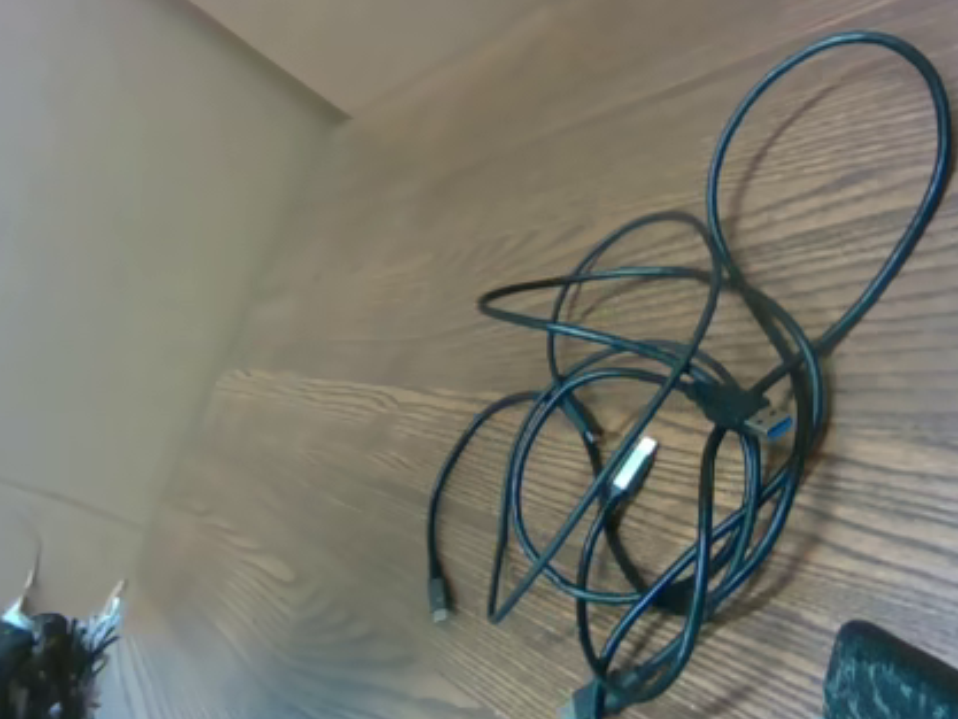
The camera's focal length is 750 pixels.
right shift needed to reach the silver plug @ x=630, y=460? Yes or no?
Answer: yes
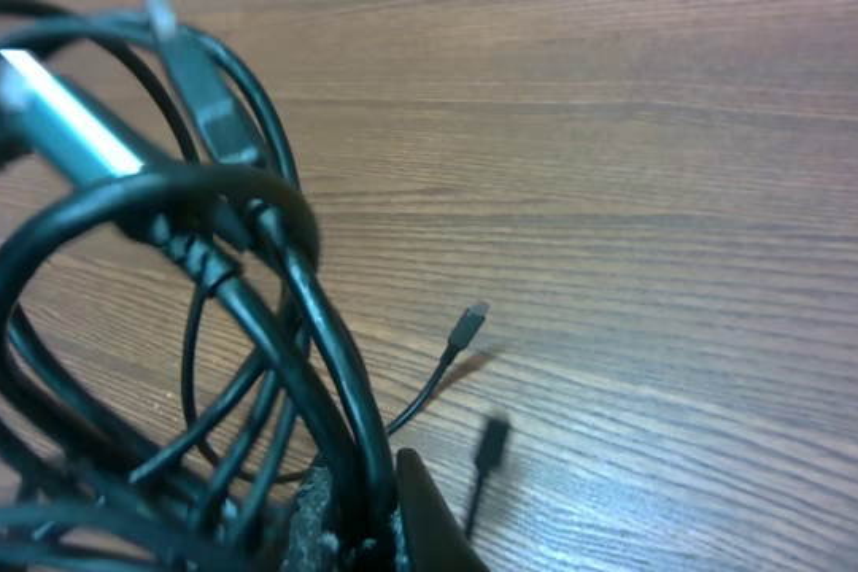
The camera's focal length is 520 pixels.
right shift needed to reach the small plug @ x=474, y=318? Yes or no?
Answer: yes
